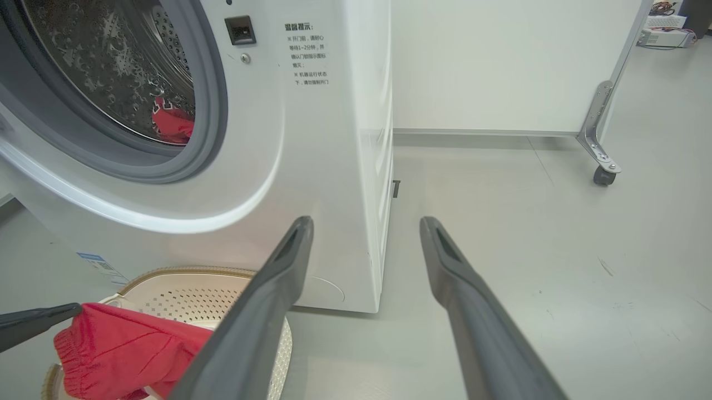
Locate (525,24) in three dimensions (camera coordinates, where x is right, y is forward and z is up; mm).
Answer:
(405, 636, 413)

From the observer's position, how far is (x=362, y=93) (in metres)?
0.239

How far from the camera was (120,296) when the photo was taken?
40.5 cm

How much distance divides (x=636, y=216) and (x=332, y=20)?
0.822 metres

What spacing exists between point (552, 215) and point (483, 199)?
158mm

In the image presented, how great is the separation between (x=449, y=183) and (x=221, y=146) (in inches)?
24.68

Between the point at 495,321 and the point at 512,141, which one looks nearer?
the point at 495,321

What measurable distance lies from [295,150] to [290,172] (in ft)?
0.096

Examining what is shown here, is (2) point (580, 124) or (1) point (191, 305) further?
(2) point (580, 124)

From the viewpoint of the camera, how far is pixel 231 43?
0.226 m

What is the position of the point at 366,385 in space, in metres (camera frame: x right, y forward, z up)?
(0.016, 0.407, -0.283)

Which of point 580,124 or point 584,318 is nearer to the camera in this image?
point 584,318

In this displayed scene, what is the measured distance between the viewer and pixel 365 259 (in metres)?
0.367

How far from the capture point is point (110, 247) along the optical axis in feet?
1.482

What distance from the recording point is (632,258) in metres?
0.537

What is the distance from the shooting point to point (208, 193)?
351 mm

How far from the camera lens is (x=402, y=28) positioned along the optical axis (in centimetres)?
69.1
